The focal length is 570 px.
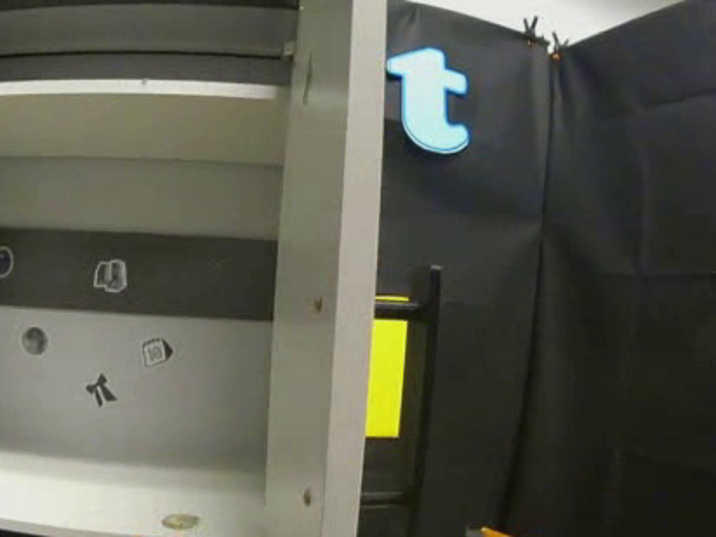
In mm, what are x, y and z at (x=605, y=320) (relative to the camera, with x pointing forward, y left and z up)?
(1057, -506, -115)

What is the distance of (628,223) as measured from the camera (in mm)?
1043

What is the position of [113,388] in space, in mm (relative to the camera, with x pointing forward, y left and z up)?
(690, 330, -183)

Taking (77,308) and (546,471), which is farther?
(546,471)

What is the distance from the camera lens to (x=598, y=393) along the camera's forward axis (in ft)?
3.393

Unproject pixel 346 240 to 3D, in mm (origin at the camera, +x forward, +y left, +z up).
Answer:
(208, 4, 12)

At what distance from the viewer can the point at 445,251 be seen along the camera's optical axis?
1197 millimetres

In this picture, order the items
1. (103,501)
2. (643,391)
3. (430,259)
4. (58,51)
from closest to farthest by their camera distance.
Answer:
(103,501) < (58,51) < (643,391) < (430,259)

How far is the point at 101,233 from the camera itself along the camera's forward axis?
0.700 meters

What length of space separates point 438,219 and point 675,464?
74.5 centimetres

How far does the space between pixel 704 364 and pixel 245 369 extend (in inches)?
29.96

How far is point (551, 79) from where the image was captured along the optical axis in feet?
4.390

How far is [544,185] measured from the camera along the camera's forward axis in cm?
128.9

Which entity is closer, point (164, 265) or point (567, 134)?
point (164, 265)

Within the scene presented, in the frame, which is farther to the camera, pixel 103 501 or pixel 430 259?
pixel 430 259

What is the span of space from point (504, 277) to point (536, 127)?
1.451ft

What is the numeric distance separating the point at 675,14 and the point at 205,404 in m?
1.248

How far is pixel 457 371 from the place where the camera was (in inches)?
46.46

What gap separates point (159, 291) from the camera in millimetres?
715

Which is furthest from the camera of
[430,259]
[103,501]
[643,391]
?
[430,259]

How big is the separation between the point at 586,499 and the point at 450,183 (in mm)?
824

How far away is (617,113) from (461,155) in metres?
0.380

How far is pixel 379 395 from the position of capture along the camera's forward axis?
1.121 meters
